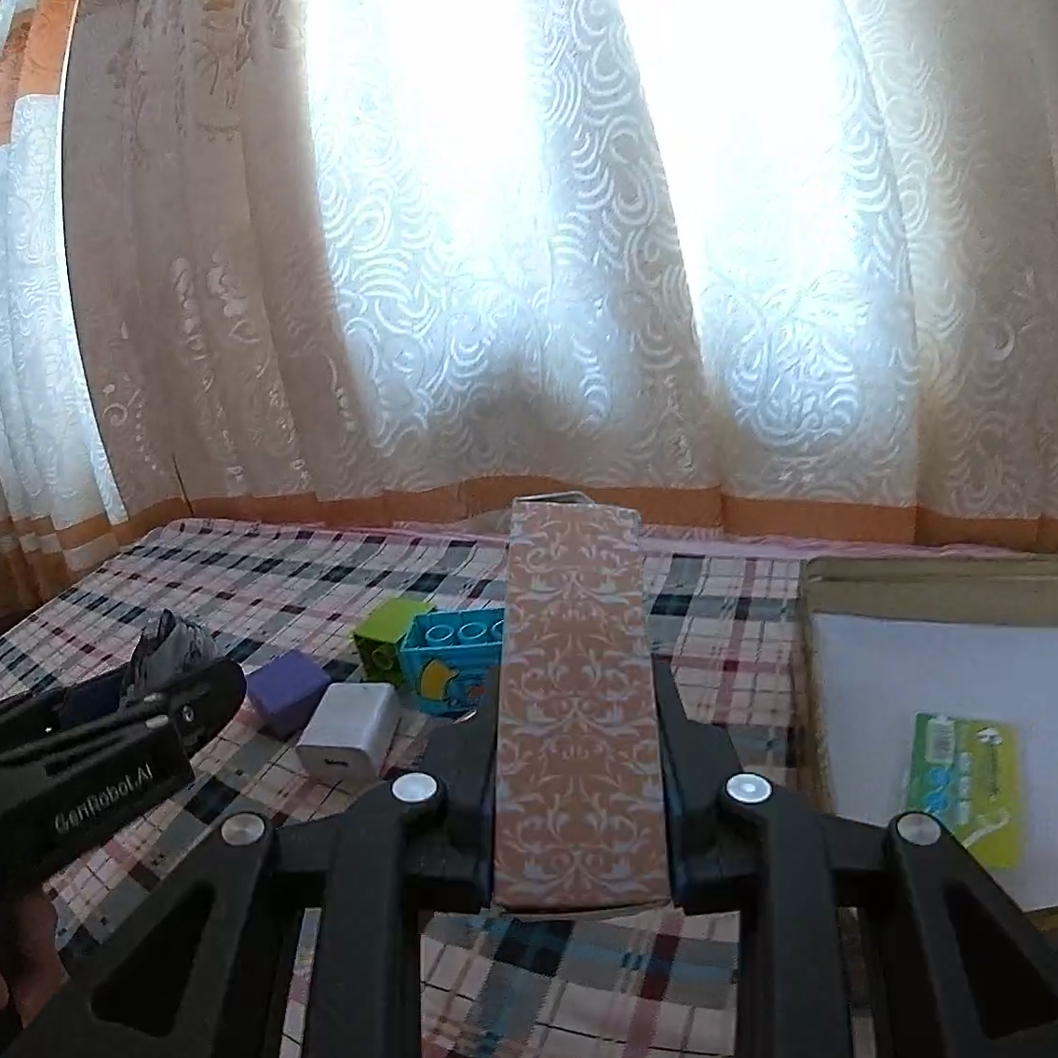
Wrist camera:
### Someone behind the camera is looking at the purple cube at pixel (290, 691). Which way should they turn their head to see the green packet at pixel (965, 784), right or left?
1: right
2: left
1

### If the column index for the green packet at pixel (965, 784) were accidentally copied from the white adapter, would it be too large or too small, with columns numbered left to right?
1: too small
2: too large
1

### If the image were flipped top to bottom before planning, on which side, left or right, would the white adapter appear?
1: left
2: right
1

